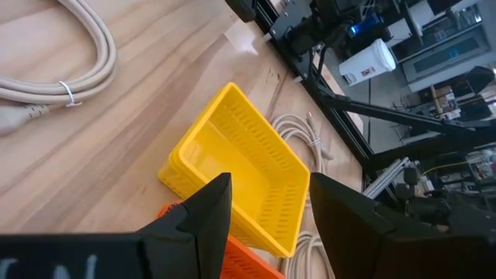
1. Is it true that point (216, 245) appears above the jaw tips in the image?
no
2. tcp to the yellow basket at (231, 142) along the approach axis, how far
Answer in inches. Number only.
7.8
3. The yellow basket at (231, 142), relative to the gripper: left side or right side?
left
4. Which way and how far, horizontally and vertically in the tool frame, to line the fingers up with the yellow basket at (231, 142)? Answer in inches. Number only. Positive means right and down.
(-1.4, 2.1)
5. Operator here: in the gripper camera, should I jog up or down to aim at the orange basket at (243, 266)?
down
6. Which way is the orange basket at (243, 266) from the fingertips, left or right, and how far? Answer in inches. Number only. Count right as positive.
-0.6
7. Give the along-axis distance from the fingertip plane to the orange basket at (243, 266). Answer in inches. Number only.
2.9
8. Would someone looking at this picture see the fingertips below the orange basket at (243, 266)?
no
